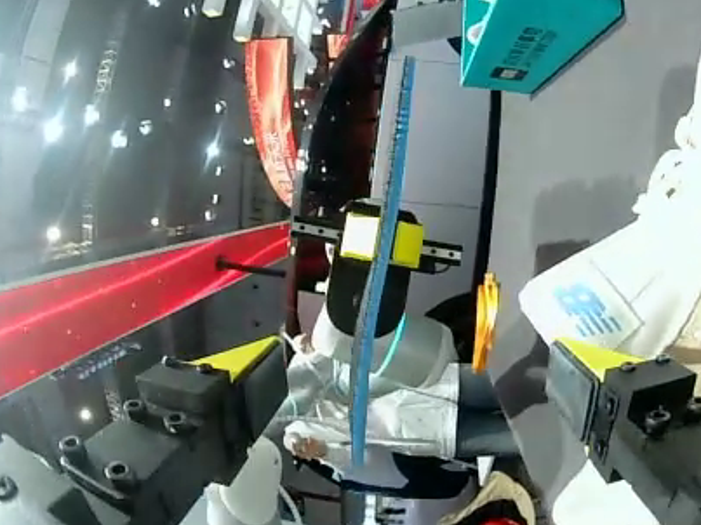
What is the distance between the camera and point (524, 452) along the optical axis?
1.589ft

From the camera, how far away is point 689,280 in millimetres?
90

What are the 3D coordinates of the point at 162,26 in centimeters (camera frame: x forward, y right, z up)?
(425.8, -307.2, 335.7)

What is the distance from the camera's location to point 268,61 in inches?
242.37

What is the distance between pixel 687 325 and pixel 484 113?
2.628m

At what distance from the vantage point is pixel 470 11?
0.556 meters

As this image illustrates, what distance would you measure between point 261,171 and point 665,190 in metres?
7.220

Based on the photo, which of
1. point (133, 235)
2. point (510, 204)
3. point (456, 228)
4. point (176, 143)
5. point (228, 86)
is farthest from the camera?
point (228, 86)

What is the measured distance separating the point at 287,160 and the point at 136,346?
13.864 ft

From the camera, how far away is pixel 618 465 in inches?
2.24

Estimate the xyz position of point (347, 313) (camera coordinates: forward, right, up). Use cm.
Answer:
(30.3, -0.4, -4.2)

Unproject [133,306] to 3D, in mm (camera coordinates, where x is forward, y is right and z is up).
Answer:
(4869, -3304, -761)

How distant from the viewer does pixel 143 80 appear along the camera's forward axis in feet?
14.264

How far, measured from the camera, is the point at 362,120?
99.16 inches

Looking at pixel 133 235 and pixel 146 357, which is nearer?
pixel 133 235

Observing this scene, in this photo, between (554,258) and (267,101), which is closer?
(554,258)

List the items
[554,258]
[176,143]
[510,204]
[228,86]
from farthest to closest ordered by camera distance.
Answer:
[228,86] → [176,143] → [510,204] → [554,258]

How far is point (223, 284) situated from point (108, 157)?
3.216 m

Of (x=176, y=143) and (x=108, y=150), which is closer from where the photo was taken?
(x=108, y=150)

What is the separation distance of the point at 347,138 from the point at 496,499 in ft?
8.187

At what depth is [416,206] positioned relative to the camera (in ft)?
8.226

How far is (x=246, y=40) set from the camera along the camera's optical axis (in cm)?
597.9

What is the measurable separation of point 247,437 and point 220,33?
7.069 meters
